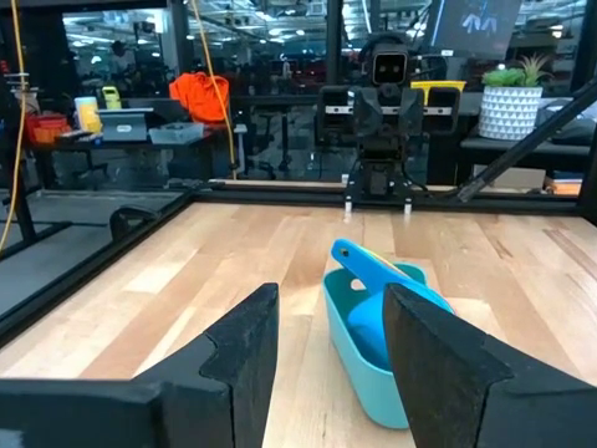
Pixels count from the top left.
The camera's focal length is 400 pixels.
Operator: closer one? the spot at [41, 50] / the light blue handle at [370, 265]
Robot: The light blue handle at [370, 265]
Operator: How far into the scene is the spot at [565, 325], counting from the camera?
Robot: 0.41 m
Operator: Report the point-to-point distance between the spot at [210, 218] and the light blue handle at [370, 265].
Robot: 0.44 m
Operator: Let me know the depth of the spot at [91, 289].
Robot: 0.49 m
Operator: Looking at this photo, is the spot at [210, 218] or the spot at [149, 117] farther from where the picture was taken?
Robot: The spot at [149, 117]
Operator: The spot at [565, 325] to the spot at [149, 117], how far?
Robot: 2.10 m
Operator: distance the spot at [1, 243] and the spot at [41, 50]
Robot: 1.94 m
